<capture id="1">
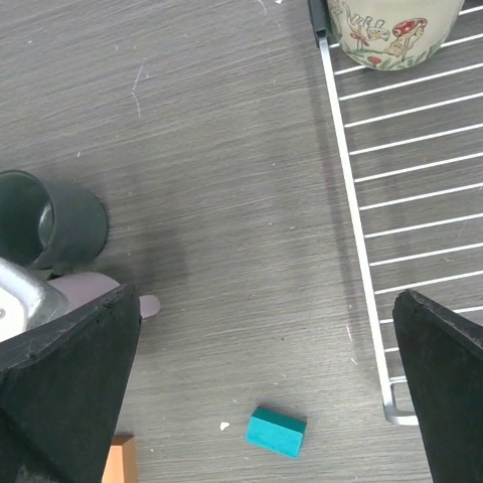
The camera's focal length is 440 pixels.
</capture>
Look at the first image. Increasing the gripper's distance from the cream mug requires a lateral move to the left.
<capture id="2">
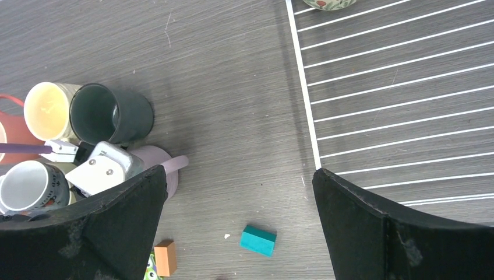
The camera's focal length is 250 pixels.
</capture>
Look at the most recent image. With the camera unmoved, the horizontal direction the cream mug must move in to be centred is right.
